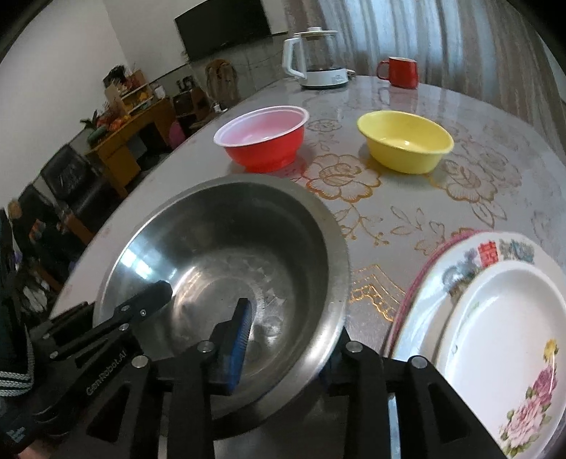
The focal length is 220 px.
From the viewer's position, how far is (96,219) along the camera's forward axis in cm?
174.3

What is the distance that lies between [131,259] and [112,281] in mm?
25

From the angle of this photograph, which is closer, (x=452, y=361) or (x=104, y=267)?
(x=452, y=361)

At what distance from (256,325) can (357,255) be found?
91 mm

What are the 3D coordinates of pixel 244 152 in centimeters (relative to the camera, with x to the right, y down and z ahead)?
(-3.9, -8.1, 22.0)

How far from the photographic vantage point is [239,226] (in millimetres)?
165

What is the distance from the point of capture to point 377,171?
0.730ft

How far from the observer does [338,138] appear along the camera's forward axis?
0.285 m

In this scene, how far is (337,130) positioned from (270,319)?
28.3 centimetres

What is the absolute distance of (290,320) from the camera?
0.426ft

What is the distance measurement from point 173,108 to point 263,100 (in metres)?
2.512

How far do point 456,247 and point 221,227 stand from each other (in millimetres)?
165

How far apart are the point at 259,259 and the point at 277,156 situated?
124mm

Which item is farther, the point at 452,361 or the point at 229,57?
the point at 229,57

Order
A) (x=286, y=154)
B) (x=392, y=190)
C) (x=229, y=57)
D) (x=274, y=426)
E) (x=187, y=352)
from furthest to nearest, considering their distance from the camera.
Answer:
1. (x=229, y=57)
2. (x=286, y=154)
3. (x=392, y=190)
4. (x=274, y=426)
5. (x=187, y=352)

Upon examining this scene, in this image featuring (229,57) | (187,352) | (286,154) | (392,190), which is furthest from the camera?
(229,57)

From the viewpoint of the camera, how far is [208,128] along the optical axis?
1.435ft

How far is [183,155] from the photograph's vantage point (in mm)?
366

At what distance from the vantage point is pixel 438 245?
0.149 meters

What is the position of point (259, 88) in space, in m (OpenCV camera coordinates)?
(-0.220, -1.376, 1.827)

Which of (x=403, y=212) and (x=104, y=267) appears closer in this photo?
(x=403, y=212)

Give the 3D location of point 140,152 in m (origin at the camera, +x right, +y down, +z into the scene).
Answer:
(-1.921, -1.080, 2.421)

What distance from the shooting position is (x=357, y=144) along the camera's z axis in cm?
26.7
